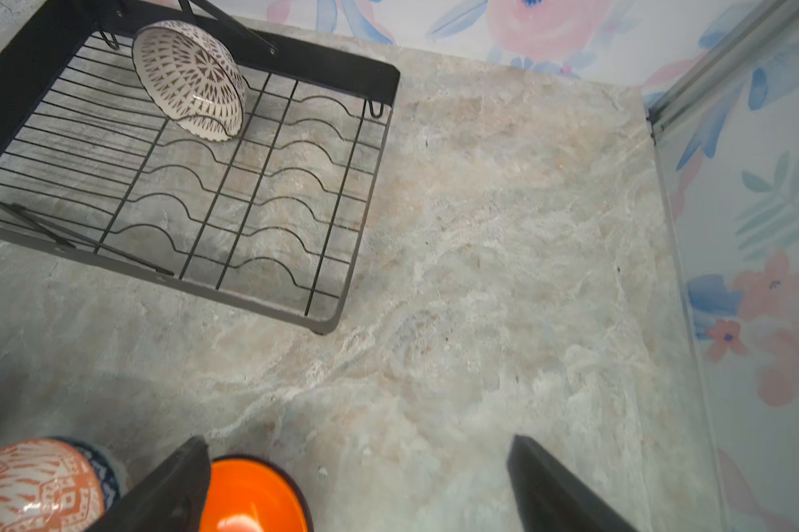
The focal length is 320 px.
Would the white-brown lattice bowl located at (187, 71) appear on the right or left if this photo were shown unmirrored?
Left
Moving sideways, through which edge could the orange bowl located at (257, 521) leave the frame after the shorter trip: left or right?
Left
